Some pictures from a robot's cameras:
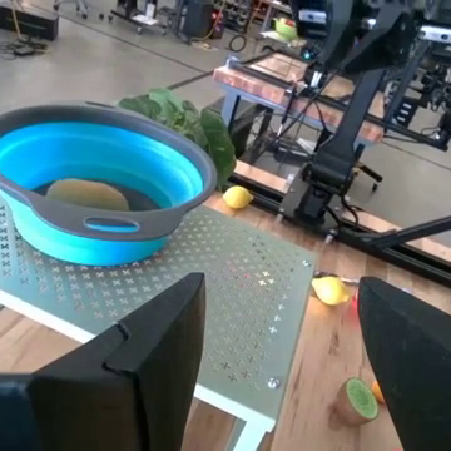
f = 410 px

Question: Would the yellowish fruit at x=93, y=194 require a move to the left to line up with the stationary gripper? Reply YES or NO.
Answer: NO.

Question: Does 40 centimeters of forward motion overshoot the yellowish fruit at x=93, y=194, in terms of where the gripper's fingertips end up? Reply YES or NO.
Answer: YES.

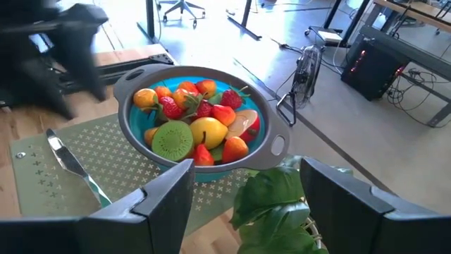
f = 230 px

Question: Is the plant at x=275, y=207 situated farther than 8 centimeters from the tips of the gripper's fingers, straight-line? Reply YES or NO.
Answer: YES.

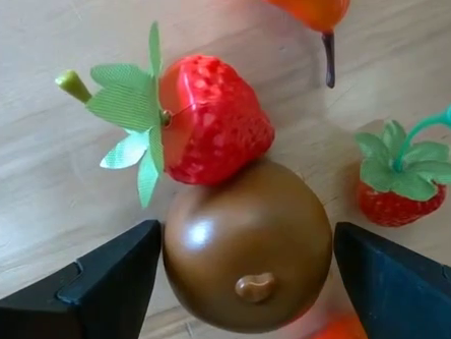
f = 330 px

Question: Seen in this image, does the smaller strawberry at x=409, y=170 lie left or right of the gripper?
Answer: Right.

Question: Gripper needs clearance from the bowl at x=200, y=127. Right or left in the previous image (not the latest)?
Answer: Right.

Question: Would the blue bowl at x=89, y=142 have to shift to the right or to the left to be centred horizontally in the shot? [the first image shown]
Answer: Right.

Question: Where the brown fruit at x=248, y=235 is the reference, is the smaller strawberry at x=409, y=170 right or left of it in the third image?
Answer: Right.

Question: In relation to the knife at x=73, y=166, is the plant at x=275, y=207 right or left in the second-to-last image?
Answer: Right.

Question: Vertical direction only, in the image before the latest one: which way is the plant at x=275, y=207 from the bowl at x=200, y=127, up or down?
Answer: Down.

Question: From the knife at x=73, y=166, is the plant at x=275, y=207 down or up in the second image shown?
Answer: Down.

